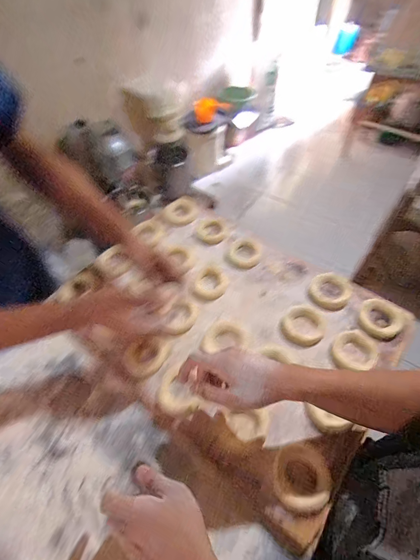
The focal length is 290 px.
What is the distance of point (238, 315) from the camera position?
1.854 ft

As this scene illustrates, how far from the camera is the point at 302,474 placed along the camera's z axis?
395 millimetres

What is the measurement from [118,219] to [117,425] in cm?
43.4

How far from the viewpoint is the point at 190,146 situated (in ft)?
6.832

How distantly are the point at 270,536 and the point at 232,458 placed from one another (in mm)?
101

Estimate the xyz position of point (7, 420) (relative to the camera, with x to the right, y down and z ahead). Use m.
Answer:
(-0.338, 0.235, 0.479)

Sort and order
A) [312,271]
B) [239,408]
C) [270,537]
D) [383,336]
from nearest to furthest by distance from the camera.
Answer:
[239,408] < [270,537] < [383,336] < [312,271]

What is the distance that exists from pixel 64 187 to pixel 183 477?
598 mm

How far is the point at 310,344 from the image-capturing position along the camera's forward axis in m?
0.514

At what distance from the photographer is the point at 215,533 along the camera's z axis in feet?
1.257

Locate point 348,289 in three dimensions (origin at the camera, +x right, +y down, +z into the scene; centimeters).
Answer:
(28.5, 1.9, 58.4)

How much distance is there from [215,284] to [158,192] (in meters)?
1.563

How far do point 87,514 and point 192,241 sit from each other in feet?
1.709

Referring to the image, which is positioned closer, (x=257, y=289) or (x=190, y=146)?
(x=257, y=289)

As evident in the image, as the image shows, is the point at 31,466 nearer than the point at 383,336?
Yes

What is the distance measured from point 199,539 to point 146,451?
18.2cm

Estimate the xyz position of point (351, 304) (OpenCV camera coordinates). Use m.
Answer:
(0.276, 0.047, 0.557)

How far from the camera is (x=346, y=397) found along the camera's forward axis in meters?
0.336

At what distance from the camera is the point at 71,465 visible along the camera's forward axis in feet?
1.447

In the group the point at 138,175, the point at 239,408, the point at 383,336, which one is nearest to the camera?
the point at 239,408

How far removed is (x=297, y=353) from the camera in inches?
20.04

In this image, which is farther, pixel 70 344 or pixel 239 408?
pixel 70 344

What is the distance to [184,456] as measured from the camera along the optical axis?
43.7 centimetres
